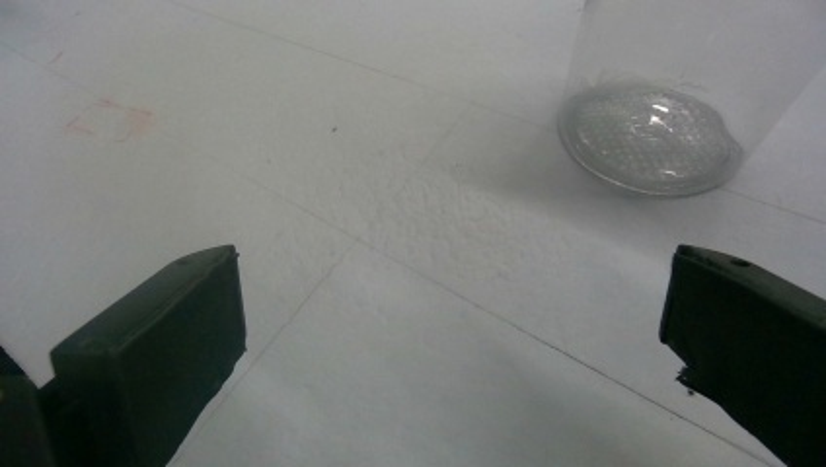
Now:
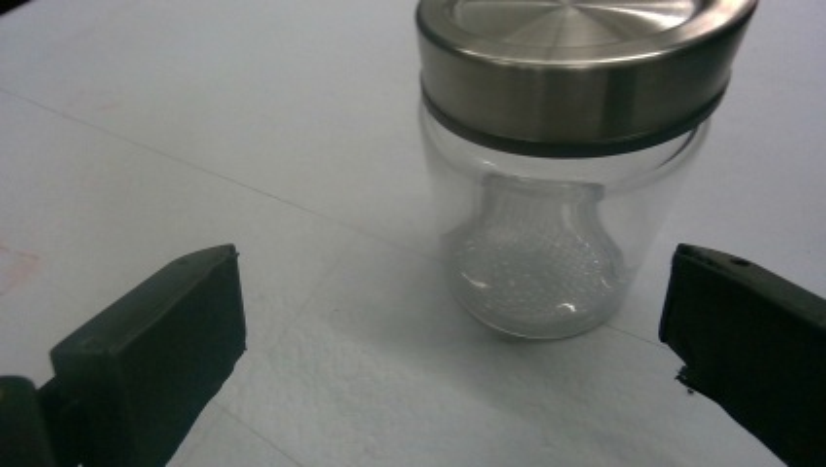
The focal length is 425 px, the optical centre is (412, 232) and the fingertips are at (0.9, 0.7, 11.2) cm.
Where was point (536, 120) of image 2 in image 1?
out of view
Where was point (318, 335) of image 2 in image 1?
[441, 184]
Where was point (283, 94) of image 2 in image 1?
out of view
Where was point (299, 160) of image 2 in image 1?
[402, 42]
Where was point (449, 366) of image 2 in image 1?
[571, 213]
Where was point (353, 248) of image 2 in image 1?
[467, 116]
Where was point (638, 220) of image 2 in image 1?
[753, 108]
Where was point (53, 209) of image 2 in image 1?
[157, 74]
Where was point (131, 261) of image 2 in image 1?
[243, 119]
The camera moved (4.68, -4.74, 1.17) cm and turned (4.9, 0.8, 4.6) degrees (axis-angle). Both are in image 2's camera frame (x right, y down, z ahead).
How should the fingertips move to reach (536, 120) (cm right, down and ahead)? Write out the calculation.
Same point in image 1: out of view, so can't triangulate
Depth by eye ≈ 14.7 cm
Right of the camera = (x − centre x) × depth ÷ focal length = (536 − 412) × 14.7 ÷ 425 = 4.3 cm
Down from the camera = (y − centre y) × depth ÷ focal length = (120 − 232) × 14.7 ÷ 425 = -3.9 cm
From the fingertips = (right, down, depth) − fingertips = (4.3, -3.9, 14.7) − (0.9, 0.7, 11.2) = (3.4, -4.6, 3.5) cm
Between the fingers? no
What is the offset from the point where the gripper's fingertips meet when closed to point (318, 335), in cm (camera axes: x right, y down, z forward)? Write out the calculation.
Same point in image 1: (441, 184)
Lens distortion: small
With the camera's turn undone = (441, 184) rotated by (-4.9, -0.8, -4.6) degrees = (432, 219)
Disparity in y = 219 − 335 = -116 px
Pixels from centre = 219 − 232 = -13 px
Depth = (focal length × move down − pixels from centre × move ahead) ÷ disparity = (425 × (-4.74) − (-13) × 1.17) ÷ (-116) = (-2014.5 − (-15.21)) ÷ (-116) = -1999.29 ÷ (-116) = 17.2 cm
Right of the camera = (x − centre x) × depth ÷ focal length = (318 − 412) × 17.2 ÷ 425 = -3.8 cm
Down from the camera = (y − centre y) × depth ÷ focal length = (335 − 232) × 17.2 ÷ 425 = 4.2 cm
From the fingertips = (right, down, depth) − fingertips = (-3.8, 4.2, 17.2) − (0.9, 0.7, 11.2) = (-4.7, 3.5, 6.0) cm
Between the fingers? no
